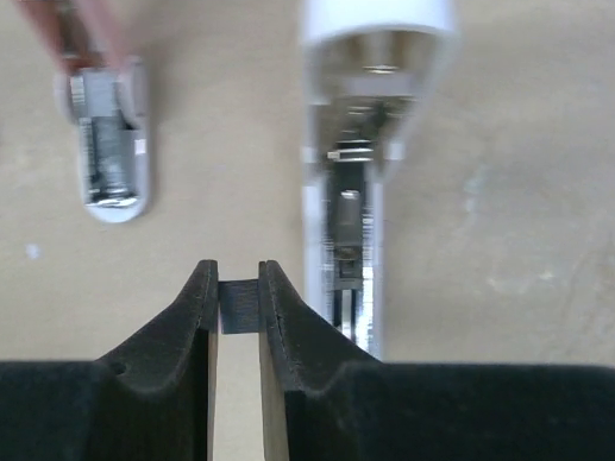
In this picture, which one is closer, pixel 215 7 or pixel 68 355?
pixel 215 7

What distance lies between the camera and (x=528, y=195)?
0.214 m

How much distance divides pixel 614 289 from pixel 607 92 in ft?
0.255

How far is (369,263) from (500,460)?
156mm

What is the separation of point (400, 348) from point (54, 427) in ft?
0.676

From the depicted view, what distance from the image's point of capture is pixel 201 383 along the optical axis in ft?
0.256

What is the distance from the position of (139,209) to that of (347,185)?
0.088 metres

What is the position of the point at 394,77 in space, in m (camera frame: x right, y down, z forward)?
(0.016, -0.030, 0.102)

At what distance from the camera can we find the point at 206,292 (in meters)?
0.113

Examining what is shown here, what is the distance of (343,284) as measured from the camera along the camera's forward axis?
19.1cm

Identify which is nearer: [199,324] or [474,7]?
[199,324]

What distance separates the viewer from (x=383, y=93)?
0.103m

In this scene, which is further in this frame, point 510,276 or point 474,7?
point 510,276

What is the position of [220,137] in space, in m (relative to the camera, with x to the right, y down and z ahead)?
(-0.036, -0.038, 0.208)

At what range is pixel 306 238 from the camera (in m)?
0.214

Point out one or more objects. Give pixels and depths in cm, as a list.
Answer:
- pink mini stapler [95, 102]: 18.4 cm
- big white stapler [355, 163]: 16.6 cm

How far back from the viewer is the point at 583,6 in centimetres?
20.0

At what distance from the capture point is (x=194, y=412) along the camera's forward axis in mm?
68
